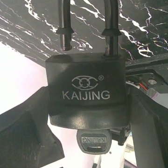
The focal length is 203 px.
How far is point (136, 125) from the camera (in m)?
0.115
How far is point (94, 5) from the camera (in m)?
0.315
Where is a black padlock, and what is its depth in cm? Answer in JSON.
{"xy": [87, 86], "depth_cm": 12.9}
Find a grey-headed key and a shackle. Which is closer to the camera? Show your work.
Grey-headed key: at (94, 141), depth: about 15.0 cm
Shackle: at (87, 7), depth: about 32.4 cm
Comparison: 15.0 < 32.4
Closer: grey-headed key
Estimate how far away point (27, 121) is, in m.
0.090
